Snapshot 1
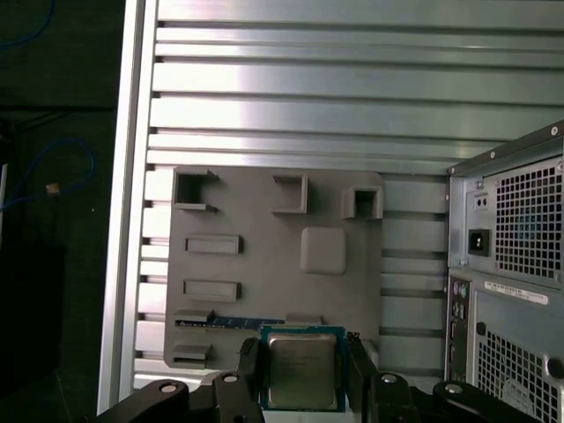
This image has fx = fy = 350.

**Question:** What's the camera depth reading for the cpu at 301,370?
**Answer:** 14.8cm

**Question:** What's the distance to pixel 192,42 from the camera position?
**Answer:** 38.0cm

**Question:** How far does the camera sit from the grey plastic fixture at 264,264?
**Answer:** 35.7cm

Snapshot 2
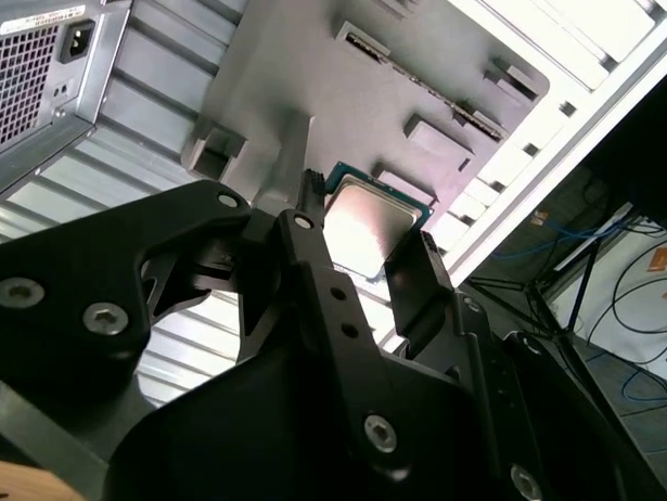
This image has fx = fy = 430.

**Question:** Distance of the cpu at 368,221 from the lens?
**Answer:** 14.4cm

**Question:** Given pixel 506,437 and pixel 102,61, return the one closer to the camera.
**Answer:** Pixel 506,437

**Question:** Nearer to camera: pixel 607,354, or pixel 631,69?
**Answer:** Pixel 631,69

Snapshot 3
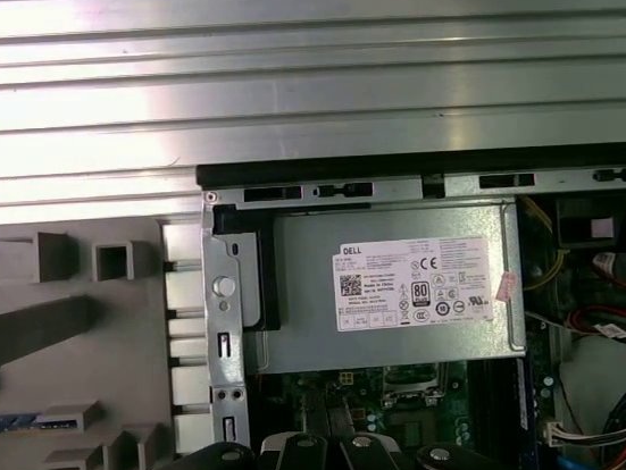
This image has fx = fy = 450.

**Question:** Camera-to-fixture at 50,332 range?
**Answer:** 30.6cm

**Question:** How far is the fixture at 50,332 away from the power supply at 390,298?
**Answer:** 24.0cm

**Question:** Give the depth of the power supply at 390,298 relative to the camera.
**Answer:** 22.1cm

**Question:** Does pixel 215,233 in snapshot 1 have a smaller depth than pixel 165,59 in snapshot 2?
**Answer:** No

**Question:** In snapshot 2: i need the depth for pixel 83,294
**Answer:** 6.7cm

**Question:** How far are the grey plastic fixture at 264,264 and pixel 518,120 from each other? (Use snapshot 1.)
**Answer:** 30.4cm

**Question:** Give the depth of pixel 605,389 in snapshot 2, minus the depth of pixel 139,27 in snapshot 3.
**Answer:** 151.3cm

